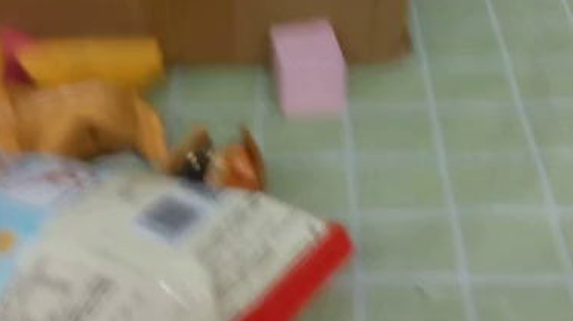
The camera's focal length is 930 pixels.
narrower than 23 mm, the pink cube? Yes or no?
No
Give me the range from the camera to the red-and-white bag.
354 mm
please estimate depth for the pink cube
513 mm
